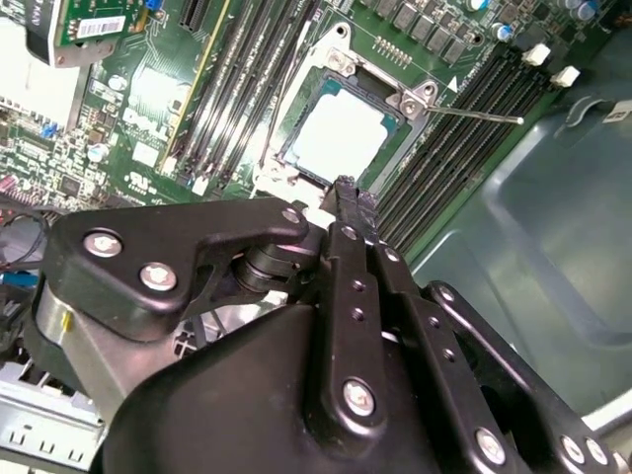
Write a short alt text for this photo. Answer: A black robotic gripper reaches over a green circuit board with a processor in its socket.
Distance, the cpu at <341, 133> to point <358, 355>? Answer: Somewhere around 16.5 cm.
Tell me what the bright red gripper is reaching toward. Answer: The gripper is black, not red, and it's reaching toward the processor socket area.
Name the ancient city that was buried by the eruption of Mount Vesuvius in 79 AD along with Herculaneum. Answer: Pompeii
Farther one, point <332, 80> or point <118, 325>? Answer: Point <332, 80> is further.
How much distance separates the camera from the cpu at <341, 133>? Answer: Depth: 21.6 cm.
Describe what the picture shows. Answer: A black mechanical gripper with silver screws extends over a green computer motherboard, near a shiny processor in a metal-framed socket flanked by rows of dark slots.
